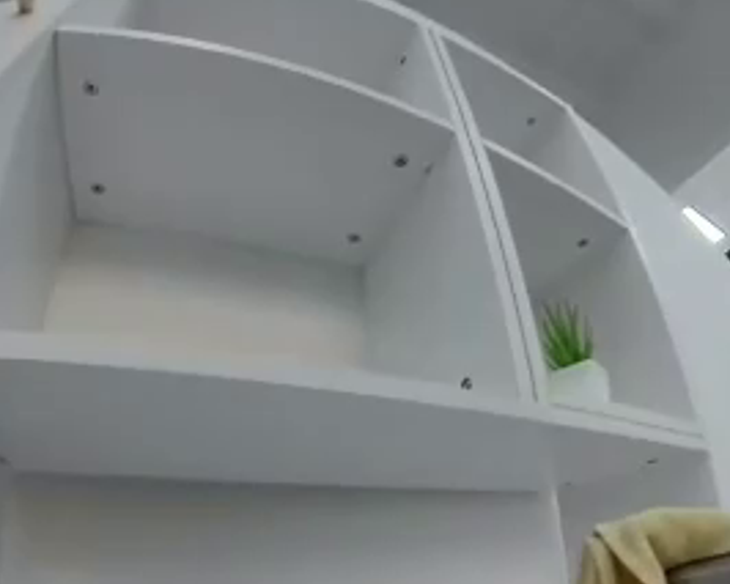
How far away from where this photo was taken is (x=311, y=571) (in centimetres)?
35.6

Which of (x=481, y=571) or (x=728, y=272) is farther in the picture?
(x=728, y=272)

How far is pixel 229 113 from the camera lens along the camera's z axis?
0.419 meters

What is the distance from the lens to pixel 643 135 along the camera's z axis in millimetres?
3904

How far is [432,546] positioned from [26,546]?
0.443 m

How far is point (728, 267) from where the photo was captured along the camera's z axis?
1588mm

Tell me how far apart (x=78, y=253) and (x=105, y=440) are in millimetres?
308

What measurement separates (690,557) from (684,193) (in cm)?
524.4

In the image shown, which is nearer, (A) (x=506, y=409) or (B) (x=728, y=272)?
(A) (x=506, y=409)

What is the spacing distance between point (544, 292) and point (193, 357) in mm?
585

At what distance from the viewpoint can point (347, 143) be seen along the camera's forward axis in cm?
45.9

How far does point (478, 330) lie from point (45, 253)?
1.433 ft

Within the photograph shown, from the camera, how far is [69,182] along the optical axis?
444 mm

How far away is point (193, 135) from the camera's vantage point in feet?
1.417

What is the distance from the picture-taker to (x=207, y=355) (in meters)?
0.198

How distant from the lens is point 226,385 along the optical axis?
20.0 cm

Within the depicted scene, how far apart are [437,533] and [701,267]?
4.959 ft

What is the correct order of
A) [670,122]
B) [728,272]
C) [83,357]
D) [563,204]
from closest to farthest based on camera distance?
[83,357] < [563,204] < [728,272] < [670,122]

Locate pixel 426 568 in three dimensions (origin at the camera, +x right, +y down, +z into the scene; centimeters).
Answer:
(7.4, 31.5, 39.9)

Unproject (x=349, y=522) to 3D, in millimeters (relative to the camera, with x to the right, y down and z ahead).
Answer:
(-18, 250, 405)

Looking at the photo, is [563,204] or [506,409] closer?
[506,409]

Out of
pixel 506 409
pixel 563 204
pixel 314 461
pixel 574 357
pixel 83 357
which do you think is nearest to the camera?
pixel 83 357

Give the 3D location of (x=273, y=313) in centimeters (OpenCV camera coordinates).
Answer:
(-11.3, 2.4, 51.9)
